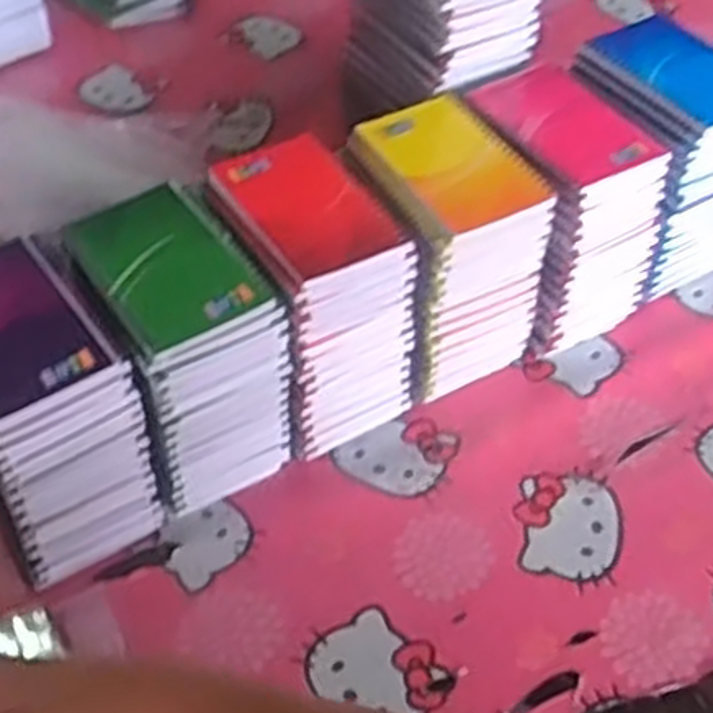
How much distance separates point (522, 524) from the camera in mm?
737

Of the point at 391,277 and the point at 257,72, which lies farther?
the point at 257,72

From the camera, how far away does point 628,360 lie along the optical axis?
836mm

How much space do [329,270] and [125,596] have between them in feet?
0.806

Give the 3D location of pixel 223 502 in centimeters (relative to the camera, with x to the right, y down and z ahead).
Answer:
(-9.2, 10.1, 74.0)

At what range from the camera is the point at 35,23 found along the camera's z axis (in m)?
1.063

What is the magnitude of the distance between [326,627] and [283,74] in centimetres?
62.1

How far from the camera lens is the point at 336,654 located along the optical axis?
26.28 inches

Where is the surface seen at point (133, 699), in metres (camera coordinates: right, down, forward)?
(-0.092, 0.140, 0.440)

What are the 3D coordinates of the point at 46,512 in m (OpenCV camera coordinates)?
(-0.188, 0.095, 0.648)

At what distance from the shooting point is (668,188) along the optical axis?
795mm

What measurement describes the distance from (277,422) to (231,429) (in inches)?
1.38

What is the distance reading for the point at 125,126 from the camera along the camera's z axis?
0.838 m

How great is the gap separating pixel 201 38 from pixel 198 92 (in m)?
0.092

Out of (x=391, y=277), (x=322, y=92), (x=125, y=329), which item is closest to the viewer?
(x=125, y=329)

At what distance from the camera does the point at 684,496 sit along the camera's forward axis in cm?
75.9

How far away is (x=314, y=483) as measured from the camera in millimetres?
750

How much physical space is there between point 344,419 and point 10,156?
0.338 meters

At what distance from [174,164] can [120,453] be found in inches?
11.57

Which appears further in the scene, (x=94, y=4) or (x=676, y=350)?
(x=94, y=4)

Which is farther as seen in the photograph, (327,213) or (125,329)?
(327,213)

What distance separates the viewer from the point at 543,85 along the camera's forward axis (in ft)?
2.707

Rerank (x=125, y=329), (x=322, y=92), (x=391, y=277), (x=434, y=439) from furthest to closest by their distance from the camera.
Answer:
1. (x=322, y=92)
2. (x=434, y=439)
3. (x=391, y=277)
4. (x=125, y=329)
